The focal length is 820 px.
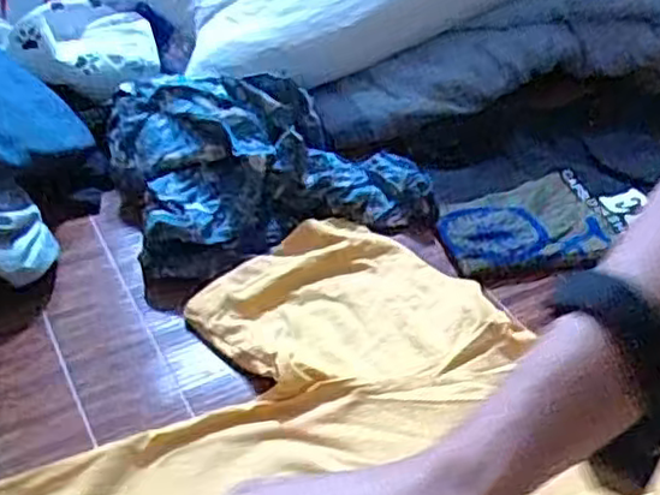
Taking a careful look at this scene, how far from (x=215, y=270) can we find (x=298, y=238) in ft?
0.227

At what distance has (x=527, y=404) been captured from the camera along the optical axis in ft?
1.022

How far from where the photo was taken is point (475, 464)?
302mm

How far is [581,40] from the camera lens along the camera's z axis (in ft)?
2.634

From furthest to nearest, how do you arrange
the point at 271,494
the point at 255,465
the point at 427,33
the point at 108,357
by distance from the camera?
the point at 427,33
the point at 108,357
the point at 255,465
the point at 271,494

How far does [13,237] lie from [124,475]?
214 mm

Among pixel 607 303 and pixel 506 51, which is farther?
pixel 506 51

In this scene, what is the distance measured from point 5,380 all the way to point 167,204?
17.1 centimetres

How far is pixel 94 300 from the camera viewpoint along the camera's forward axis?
24.82 inches

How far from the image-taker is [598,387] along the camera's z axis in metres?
0.320

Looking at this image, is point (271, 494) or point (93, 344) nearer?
point (271, 494)

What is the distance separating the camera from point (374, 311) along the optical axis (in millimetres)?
609

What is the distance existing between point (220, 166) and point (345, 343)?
0.186 metres

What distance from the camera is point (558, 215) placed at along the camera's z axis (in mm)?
674

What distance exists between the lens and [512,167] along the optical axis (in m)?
0.725

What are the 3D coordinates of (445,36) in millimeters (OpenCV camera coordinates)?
(109, -199, 768)

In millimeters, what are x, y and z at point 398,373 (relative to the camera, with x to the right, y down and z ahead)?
(47, 86, 557)

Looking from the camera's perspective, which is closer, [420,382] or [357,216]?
[420,382]

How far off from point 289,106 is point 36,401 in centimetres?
31.3

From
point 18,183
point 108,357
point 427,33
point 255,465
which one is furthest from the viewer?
point 427,33

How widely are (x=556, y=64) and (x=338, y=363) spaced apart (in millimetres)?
424

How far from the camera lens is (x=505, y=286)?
0.624 m

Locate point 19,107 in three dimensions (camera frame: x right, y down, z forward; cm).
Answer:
(-25.8, -11.7, 69.2)
